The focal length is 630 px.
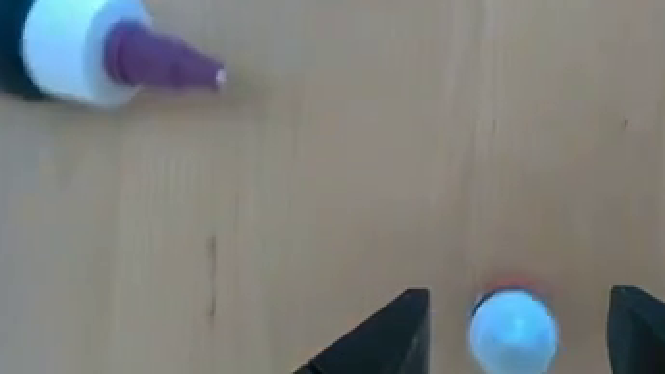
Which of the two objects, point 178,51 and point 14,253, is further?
point 14,253

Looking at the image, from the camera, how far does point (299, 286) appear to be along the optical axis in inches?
6.45

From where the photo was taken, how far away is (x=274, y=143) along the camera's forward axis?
16.7cm

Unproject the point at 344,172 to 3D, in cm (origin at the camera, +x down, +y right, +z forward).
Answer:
(-0.4, 0.4, 16.2)

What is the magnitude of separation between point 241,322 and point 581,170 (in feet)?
0.312

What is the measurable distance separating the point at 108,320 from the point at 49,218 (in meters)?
0.032

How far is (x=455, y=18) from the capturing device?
15.7 cm

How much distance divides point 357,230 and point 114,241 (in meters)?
0.065

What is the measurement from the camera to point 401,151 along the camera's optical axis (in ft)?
0.521

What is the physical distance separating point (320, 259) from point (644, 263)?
0.081m

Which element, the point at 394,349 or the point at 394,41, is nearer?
the point at 394,349

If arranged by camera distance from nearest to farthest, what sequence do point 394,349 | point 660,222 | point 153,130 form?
point 394,349, point 660,222, point 153,130

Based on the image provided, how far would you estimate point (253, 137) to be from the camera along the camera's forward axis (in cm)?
16.9

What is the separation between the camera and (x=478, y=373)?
5.96 inches

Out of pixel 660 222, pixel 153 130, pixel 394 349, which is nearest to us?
pixel 394 349

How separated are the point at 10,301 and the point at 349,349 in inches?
5.35

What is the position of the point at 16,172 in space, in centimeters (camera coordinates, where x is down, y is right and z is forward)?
(-0.4, -8.3, 18.5)

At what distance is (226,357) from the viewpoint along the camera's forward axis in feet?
0.550

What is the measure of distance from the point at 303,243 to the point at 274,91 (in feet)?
0.132

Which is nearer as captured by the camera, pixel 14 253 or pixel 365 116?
pixel 365 116

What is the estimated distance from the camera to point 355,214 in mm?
161

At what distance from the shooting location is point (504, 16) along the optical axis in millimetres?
154

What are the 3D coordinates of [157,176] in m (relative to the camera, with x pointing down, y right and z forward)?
(-0.003, -0.045, 0.175)
